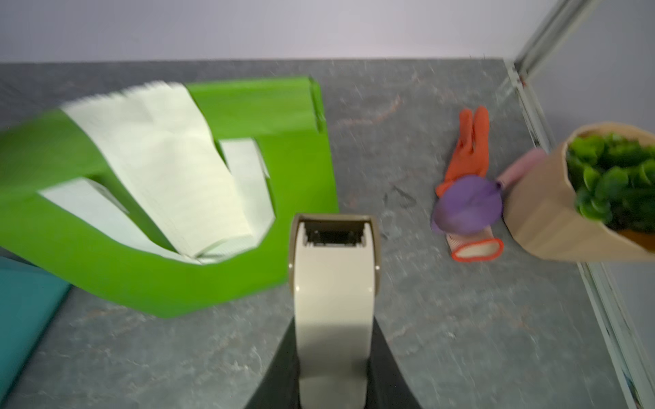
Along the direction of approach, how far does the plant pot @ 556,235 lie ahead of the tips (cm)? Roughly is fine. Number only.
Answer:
16
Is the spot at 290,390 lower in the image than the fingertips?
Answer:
yes
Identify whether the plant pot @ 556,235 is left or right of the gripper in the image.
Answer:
right
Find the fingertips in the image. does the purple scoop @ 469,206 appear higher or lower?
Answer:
higher
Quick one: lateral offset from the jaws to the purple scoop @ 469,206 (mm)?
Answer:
right 201
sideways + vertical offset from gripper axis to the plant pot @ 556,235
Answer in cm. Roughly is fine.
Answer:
right 26, down 7
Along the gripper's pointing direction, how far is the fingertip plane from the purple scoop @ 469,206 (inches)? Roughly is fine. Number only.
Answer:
9
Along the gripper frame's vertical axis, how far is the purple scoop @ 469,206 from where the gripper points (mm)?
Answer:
down 70
